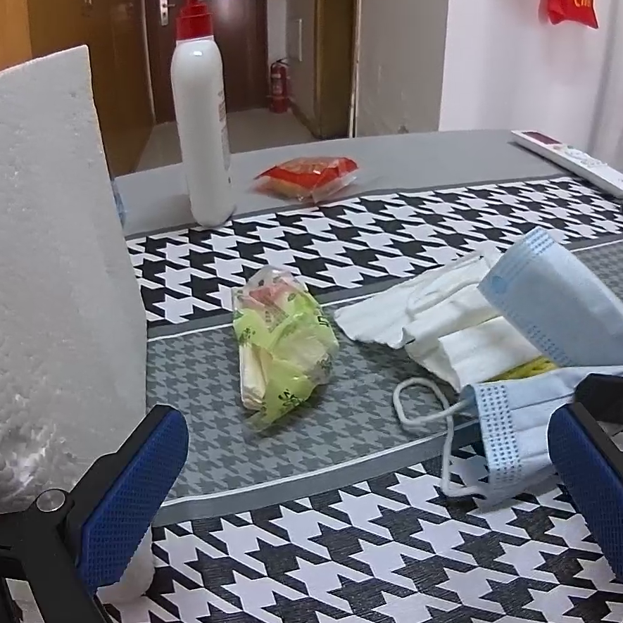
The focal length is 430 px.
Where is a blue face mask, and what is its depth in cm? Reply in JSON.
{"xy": [541, 287], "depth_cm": 17.3}
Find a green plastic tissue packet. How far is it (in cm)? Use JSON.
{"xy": [287, 341], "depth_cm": 18.4}
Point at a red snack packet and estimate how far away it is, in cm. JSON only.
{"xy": [299, 179], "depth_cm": 36.0}
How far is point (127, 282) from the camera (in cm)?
19.5
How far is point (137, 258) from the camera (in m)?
0.292
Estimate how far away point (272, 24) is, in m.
3.186
